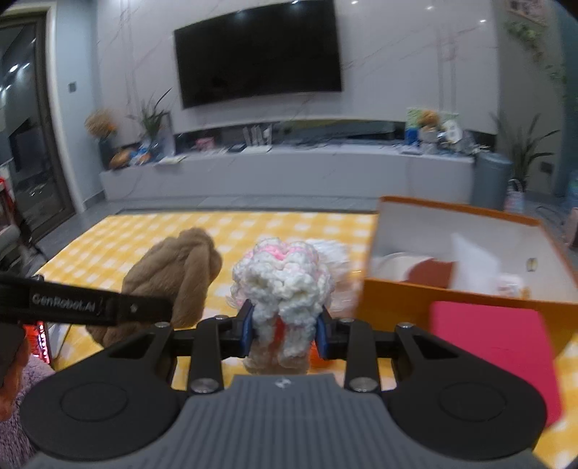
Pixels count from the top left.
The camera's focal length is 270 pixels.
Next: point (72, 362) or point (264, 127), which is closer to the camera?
Point (72, 362) is in front.
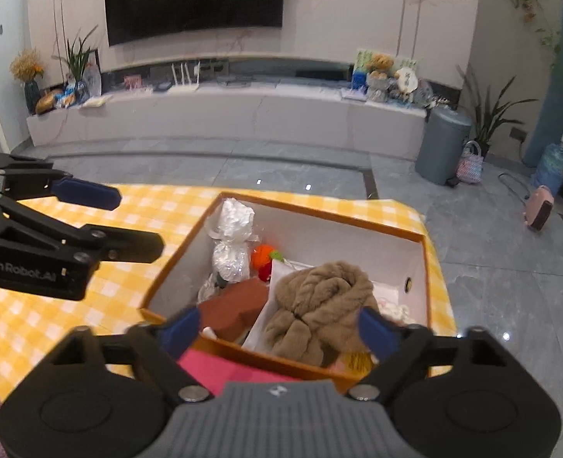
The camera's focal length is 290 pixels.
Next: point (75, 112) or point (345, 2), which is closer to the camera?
Point (345, 2) is in front.
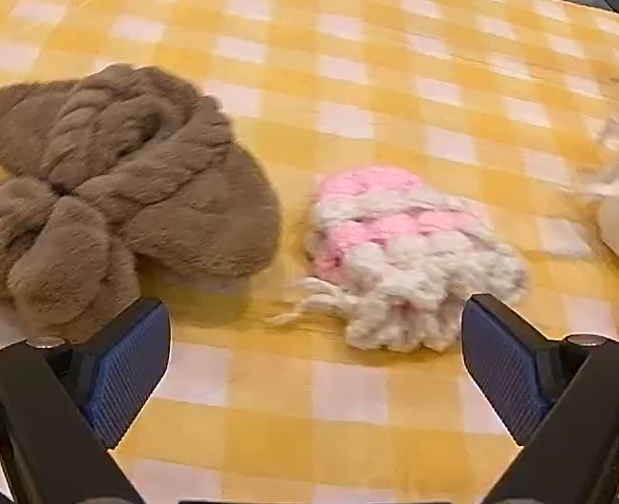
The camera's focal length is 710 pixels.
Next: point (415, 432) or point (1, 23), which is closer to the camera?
Point (415, 432) is in front.
